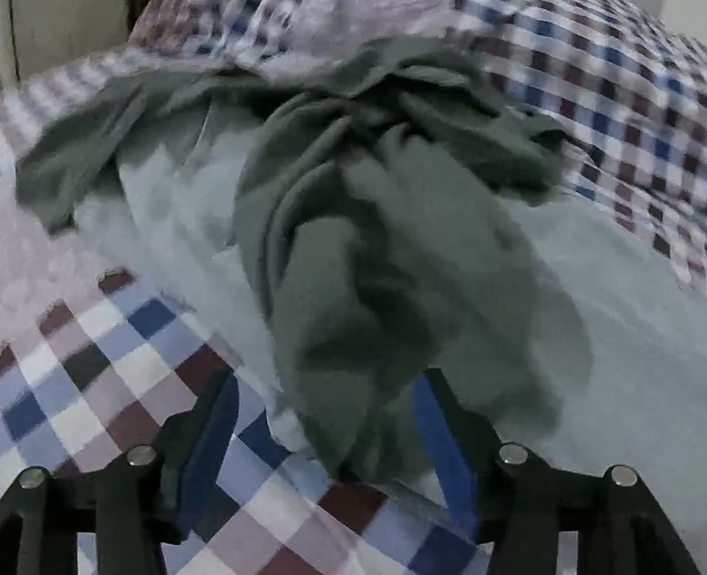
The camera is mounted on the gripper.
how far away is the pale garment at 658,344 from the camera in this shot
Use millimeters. It's 208 millimeters away.
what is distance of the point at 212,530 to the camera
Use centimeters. Estimated at 13.1 centimeters.
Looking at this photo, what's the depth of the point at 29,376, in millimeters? That's 149 millimeters.
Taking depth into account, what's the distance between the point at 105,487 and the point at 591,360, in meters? Looks like 0.229 meters.
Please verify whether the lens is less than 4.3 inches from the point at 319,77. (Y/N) N
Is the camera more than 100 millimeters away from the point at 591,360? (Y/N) Y
